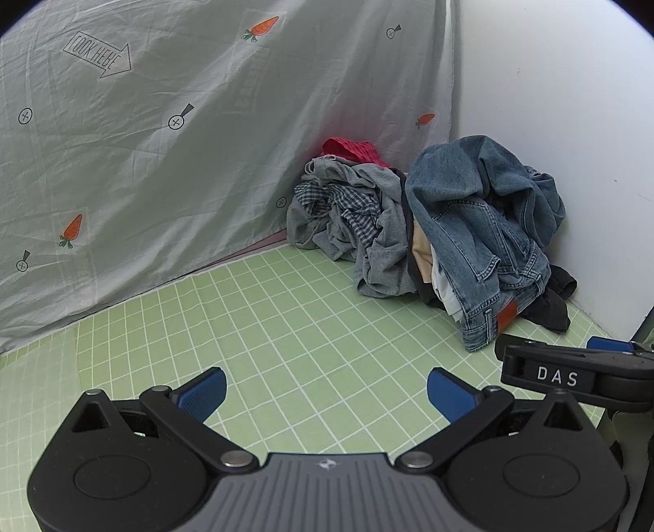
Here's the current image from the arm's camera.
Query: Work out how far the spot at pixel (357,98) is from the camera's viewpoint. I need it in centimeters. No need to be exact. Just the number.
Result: 55
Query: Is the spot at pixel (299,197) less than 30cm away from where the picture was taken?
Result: no
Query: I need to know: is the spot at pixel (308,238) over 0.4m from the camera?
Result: yes
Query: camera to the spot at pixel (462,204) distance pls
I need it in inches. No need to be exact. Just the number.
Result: 17
